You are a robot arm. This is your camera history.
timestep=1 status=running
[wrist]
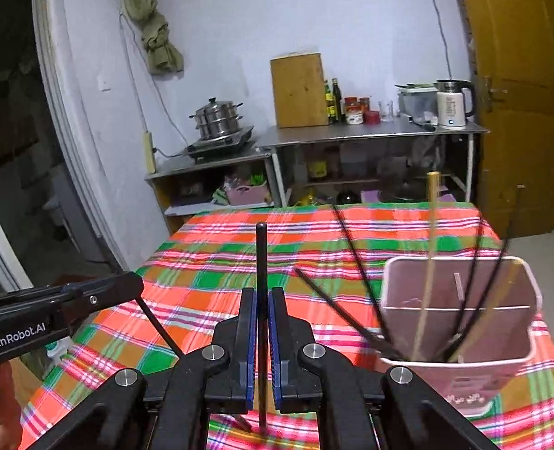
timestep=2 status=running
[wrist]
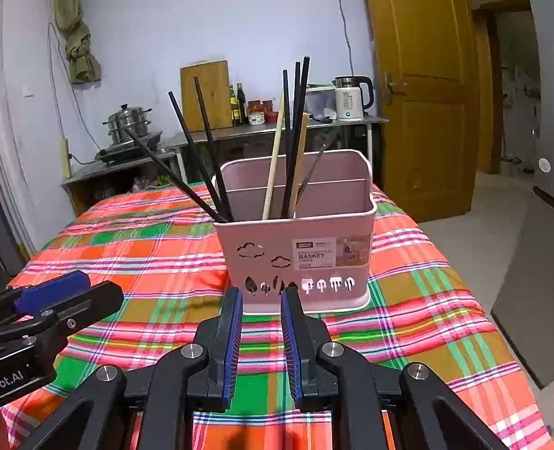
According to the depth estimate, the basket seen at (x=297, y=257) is 25.0 cm from the camera.
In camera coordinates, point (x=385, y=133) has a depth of 144.6 cm.
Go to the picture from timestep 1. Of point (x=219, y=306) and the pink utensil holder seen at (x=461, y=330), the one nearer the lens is the pink utensil holder seen at (x=461, y=330).
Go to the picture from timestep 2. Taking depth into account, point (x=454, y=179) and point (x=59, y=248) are 208.9 cm apart.
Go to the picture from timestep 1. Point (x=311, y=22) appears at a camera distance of 131.7 cm.
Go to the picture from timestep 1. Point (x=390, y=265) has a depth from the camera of 24.0 cm.
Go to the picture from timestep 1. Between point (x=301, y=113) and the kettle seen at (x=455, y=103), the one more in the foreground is the kettle seen at (x=455, y=103).
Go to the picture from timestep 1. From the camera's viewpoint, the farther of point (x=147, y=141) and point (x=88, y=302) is point (x=147, y=141).
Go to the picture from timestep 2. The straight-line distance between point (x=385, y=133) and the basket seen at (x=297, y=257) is 144.4 cm.
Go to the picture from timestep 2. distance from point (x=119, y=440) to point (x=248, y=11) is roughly 192.9 cm
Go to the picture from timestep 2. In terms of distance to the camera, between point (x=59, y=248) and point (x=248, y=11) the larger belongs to point (x=248, y=11).
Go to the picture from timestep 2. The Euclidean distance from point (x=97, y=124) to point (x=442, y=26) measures 234.4 cm.
